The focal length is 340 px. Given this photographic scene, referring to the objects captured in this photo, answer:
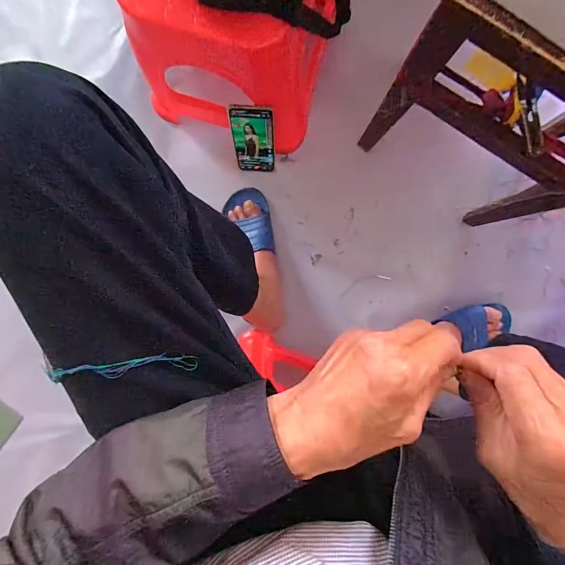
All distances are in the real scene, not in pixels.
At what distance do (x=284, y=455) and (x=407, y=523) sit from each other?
0.401 feet

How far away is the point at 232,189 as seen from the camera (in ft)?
2.36

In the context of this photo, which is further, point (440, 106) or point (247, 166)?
point (247, 166)

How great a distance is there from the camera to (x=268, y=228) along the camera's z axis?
690 millimetres

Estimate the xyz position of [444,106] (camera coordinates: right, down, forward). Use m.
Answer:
(0.207, -0.225, 0.438)

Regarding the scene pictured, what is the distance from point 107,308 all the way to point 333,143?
0.59 m

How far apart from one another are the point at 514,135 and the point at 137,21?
515 mm

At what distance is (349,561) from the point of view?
26.7cm

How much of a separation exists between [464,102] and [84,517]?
563 mm

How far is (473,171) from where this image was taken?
2.220ft

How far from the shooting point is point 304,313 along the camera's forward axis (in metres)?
0.72

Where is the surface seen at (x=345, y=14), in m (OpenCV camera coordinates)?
(0.112, -0.478, 0.612)

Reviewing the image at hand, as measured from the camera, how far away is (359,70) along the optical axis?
0.70 metres

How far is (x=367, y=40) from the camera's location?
674 millimetres

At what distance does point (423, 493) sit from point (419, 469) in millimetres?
21

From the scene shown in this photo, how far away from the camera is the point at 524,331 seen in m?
0.71

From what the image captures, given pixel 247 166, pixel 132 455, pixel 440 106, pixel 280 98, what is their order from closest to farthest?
pixel 132 455 → pixel 440 106 → pixel 280 98 → pixel 247 166

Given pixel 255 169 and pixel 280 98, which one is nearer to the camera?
pixel 280 98

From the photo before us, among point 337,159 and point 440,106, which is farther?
point 337,159

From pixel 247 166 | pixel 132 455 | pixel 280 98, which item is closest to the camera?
pixel 132 455

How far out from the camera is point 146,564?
234 mm

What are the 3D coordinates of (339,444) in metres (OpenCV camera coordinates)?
(0.036, 0.103, 0.218)

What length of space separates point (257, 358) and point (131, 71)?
0.66 metres
